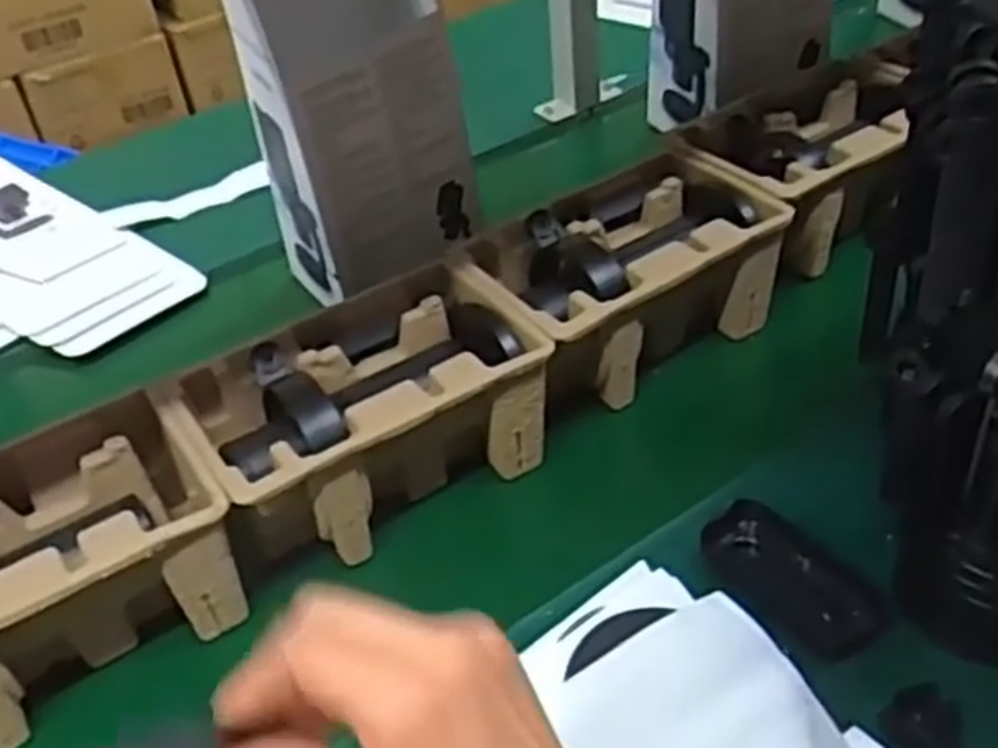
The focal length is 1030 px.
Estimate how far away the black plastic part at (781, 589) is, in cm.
60.5
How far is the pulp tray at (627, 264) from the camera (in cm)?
78.3
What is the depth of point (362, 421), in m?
0.640
